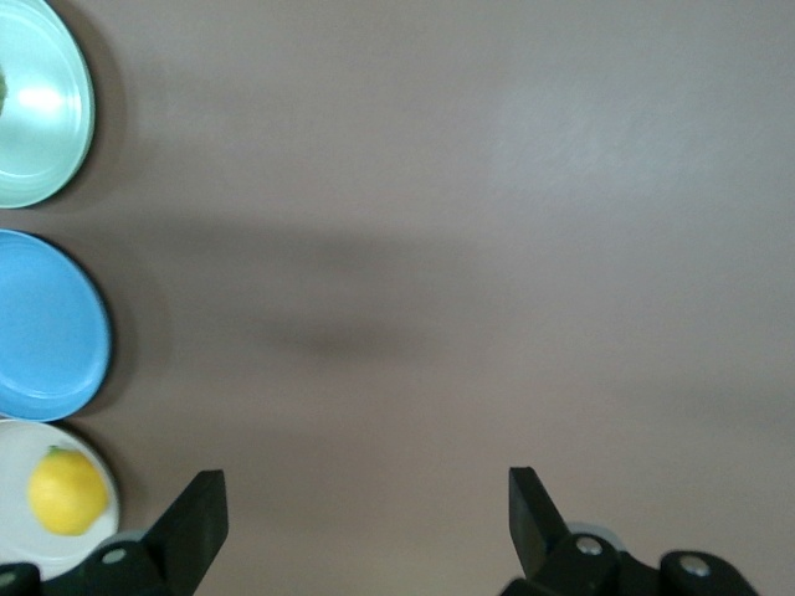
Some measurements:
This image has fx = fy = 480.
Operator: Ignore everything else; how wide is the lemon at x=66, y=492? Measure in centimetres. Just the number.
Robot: 7.9
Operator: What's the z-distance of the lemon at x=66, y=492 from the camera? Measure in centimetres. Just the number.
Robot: 46.8
